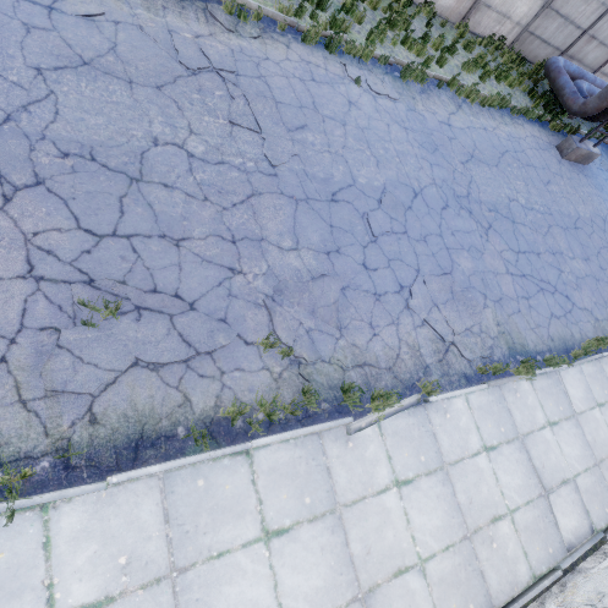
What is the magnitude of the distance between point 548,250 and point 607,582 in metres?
7.83

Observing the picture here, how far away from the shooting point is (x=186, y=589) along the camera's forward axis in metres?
3.98

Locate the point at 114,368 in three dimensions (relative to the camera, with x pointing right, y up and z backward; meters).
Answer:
(-2.12, -0.75, -4.61)

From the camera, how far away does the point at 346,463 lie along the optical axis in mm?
5245

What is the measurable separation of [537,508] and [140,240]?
758 centimetres

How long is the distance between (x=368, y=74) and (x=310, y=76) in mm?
2078

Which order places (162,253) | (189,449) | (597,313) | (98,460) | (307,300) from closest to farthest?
(98,460), (189,449), (162,253), (307,300), (597,313)

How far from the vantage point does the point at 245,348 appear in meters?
5.40

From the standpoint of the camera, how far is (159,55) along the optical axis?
23.6ft

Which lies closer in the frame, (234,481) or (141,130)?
(234,481)

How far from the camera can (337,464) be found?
204 inches

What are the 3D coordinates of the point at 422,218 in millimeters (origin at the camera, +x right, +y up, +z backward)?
(2608, 1848, -8402)

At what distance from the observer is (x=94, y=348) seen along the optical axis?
463 cm

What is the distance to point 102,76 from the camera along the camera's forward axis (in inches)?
254

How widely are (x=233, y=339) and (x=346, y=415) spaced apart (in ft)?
6.37

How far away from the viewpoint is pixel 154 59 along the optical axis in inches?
279

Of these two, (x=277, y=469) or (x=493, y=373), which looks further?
(x=493, y=373)

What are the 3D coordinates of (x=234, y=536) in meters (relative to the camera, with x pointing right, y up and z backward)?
(-0.76, -2.60, -4.35)

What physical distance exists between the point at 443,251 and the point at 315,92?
443 cm

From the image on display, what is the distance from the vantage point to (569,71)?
1471 centimetres

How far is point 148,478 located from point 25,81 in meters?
5.58

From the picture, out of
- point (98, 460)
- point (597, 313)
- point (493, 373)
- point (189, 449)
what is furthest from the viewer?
point (597, 313)

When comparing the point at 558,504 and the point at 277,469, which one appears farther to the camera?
the point at 558,504
